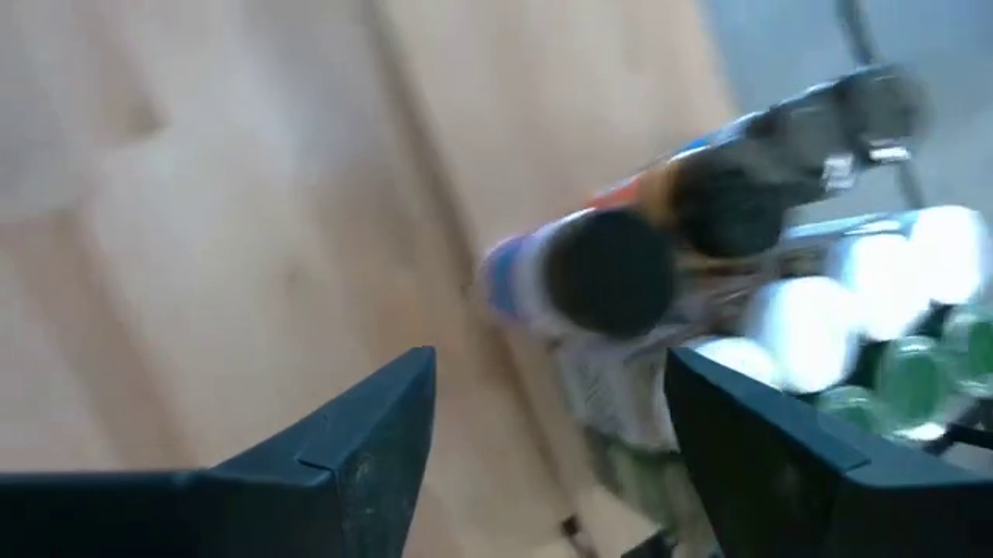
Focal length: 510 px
camera-to-black cap at column 612, row 258 distance (mm): 161
the black cap at column 612, row 258 width (real) (mm): 42
